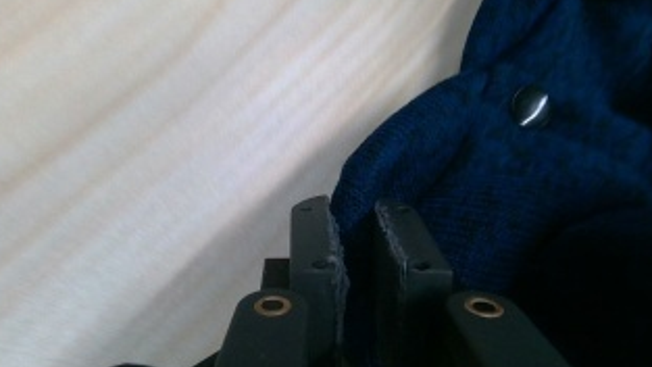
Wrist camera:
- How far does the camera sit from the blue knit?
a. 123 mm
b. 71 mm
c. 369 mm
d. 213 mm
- a.
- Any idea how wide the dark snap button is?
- 10 mm
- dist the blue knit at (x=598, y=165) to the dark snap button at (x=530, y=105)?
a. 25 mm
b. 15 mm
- a.
